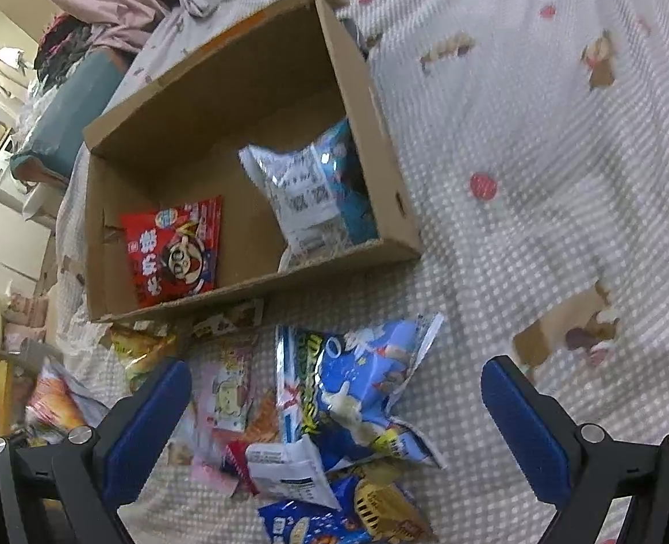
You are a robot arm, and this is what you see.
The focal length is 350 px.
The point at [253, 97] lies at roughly 28.7 cm from the camera.
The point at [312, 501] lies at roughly 17.1 cm from the camera.
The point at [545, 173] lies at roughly 21.3 cm from the camera.
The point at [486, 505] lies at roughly 15.9 cm from the camera.
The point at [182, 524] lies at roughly 23.6 cm from the camera.
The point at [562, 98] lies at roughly 21.2 cm from the camera.
